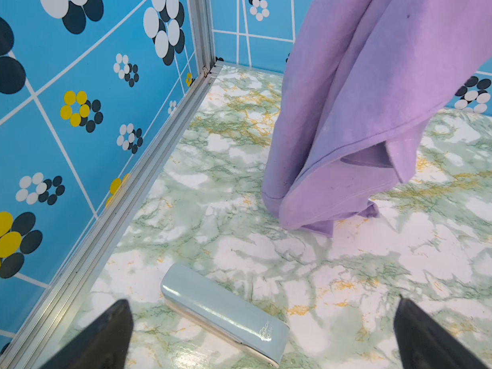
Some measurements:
The lavender cloth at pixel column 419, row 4 is how far from the camera? (Unit: cm)
=> 15 cm
How far vertically does the lavender cloth sit from the gripper's forward line, in the gripper's own frame? (Unit: cm)
=> Up by 9 cm
Which side would I find the lavender cloth on relative to my fingers, left or right?
=> Right
